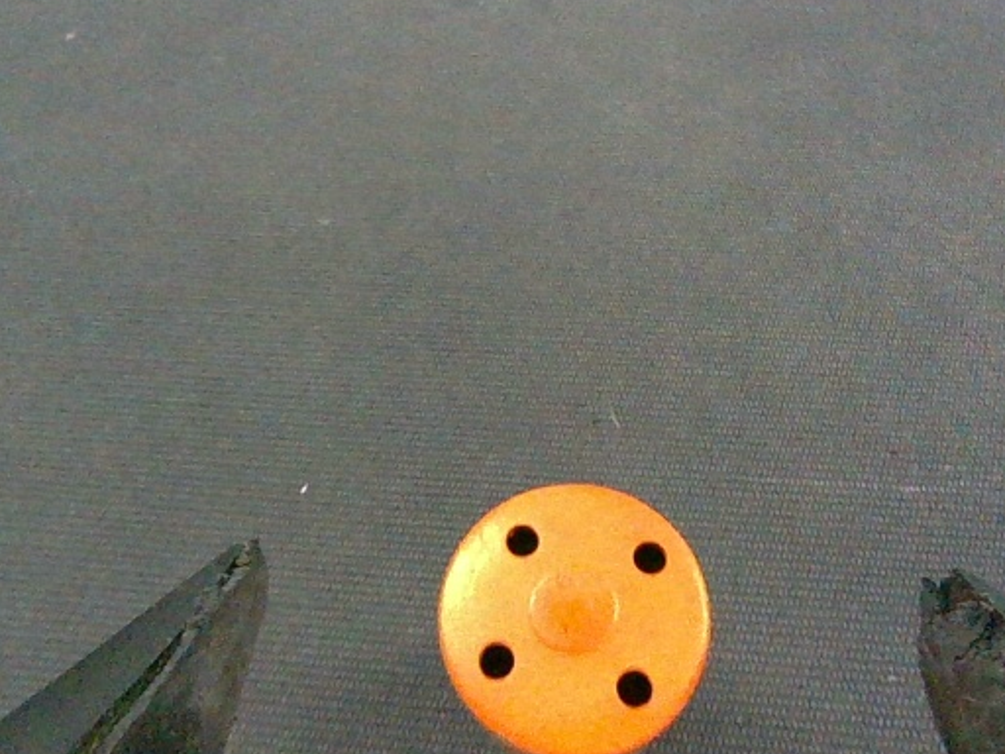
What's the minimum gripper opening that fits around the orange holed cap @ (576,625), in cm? 4.1 cm
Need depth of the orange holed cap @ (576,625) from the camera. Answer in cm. 11.8 cm
